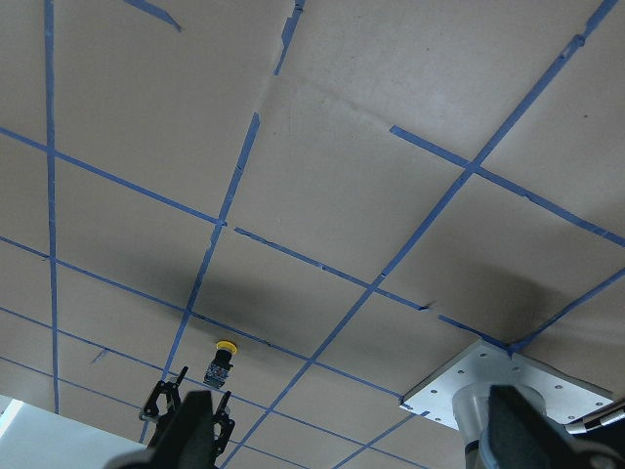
Say which is nearer to the lens: point column 366, row 192 or point column 78, row 365.
Answer:
Point column 366, row 192.
Could you work out the distance between point column 78, row 365 and point column 366, row 192?
Answer:
Roughly 82.3 centimetres.
What is the distance between the camera and point column 316, row 17?
Answer:
Around 42.7 centimetres.
In this image, which is closer: point column 589, row 247 or point column 101, row 310?
Answer:
Pretty sure it's point column 589, row 247.
What's the range from the camera to point column 508, row 337?
Answer:
Roughly 69.1 centimetres.
